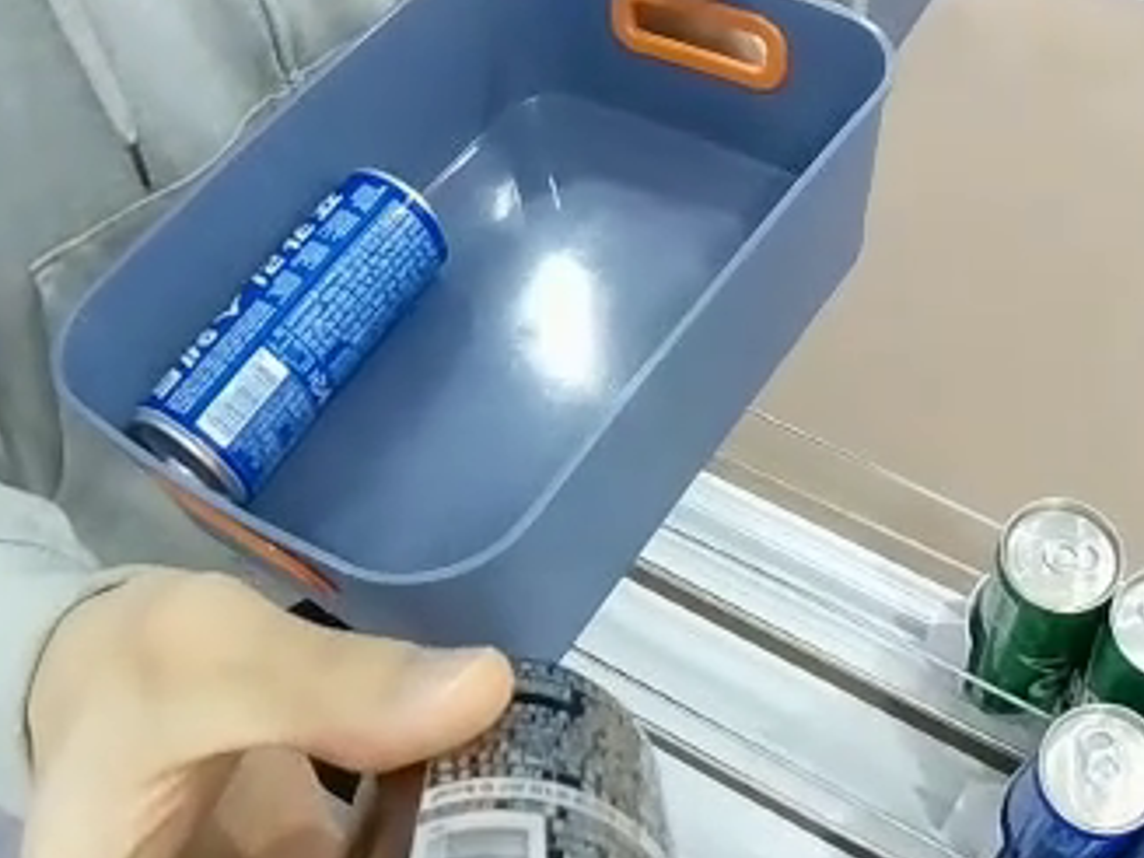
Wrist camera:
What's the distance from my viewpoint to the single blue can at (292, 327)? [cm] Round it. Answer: 44 centimeters
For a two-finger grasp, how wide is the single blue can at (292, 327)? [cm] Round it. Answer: 5 centimeters
